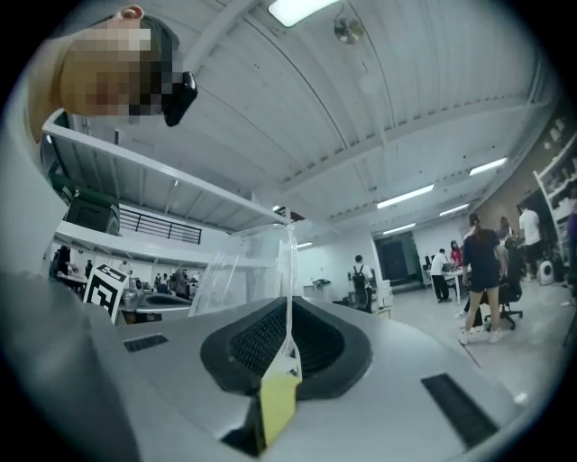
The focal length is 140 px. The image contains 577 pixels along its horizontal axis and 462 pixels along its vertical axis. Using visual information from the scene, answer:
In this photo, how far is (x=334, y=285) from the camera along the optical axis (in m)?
4.255

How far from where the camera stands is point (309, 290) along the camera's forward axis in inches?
178.40

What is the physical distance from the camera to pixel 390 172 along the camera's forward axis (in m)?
2.074

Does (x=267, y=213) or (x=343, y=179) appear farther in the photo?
(x=343, y=179)

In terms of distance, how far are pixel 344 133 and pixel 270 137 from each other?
0.943m

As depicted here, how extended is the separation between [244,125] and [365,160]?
1804mm

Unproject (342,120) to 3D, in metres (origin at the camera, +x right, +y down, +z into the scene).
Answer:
(0.621, -1.293, 1.285)

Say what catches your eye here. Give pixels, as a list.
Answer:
- lid [249, 266]

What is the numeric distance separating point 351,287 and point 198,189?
462.0cm

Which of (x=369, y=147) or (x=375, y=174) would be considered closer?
(x=369, y=147)

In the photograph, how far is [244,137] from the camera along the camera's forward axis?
1436 millimetres

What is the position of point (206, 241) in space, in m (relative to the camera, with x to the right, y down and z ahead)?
(-4.097, 0.547, 6.163)

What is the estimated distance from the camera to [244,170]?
1738mm

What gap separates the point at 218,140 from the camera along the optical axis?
140.2cm

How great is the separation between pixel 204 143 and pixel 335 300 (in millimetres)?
5100

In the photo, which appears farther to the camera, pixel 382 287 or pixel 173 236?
pixel 173 236

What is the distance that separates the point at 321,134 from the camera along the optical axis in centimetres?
148.2

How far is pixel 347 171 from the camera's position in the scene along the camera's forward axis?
211.8 cm
